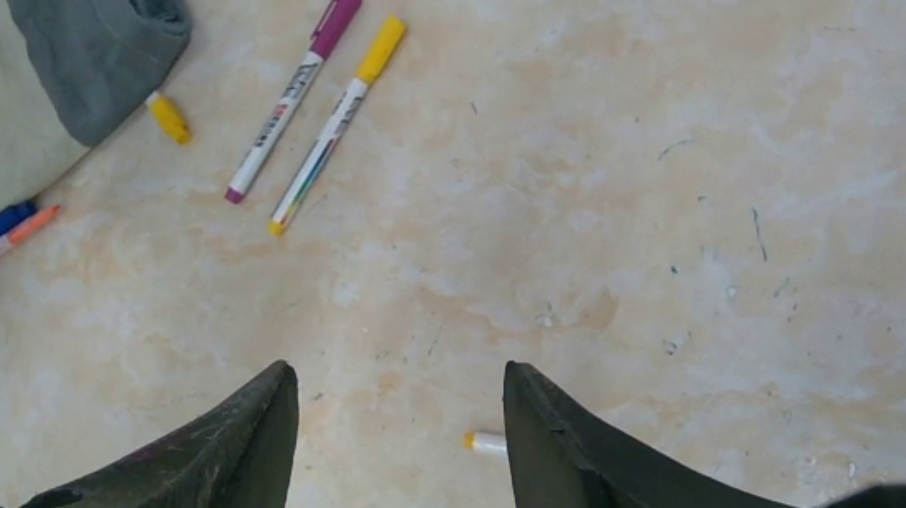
Q1. Toward the magenta-capped pen located at column 343, row 7: must the orange pen located at column 38, row 222 shift left or right in the frame?
A1. Right

Q2. In the photo, is the orange pen located at column 38, row 222 right or left of the yellow-capped pen located at column 391, row 32?
A2. Left

Q3. Image question: is the magenta-capped pen located at column 343, row 7 up or down from the orange pen located at column 38, row 222?
A3. Up

Q4. The yellow-capped pen located at column 391, row 32 doesn't move. Which direction in the frame, up or down, does the orange pen located at column 38, row 222 have to travel to reach it?
A4. Up

